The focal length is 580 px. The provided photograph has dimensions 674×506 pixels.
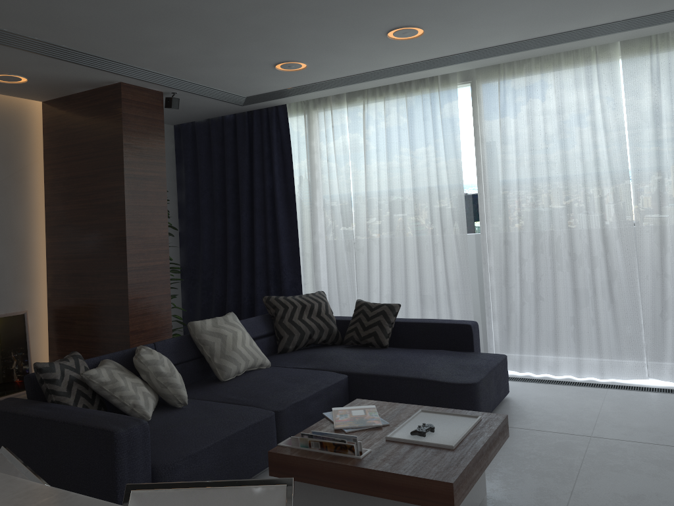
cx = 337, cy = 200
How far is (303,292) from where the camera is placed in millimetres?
5852

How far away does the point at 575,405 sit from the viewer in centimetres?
388

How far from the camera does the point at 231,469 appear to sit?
2776mm

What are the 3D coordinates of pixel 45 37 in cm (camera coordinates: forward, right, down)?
(364, -183, -103)

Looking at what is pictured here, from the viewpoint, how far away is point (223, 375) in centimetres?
370

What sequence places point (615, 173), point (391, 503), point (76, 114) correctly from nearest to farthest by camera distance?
point (391, 503)
point (615, 173)
point (76, 114)

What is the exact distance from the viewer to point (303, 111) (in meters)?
5.92

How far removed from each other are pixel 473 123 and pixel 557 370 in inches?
84.5

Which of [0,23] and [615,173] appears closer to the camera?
[0,23]

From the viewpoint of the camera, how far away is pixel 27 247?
516 centimetres

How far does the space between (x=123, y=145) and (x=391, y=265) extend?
8.34 feet

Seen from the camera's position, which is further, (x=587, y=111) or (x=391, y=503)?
(x=587, y=111)

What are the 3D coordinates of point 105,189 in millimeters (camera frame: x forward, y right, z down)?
(4805, -1912, -96)

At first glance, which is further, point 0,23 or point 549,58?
point 549,58

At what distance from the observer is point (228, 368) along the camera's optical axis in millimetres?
3737

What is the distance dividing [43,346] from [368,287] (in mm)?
2978

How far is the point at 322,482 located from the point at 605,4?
3.17 metres

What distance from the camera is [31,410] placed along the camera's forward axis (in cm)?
263

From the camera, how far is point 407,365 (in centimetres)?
388

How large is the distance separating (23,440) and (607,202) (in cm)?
408

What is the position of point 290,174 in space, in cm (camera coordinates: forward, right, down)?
(587, -47, -27)

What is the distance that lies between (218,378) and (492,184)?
2.68 meters

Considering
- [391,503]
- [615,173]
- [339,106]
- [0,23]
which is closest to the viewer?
[391,503]
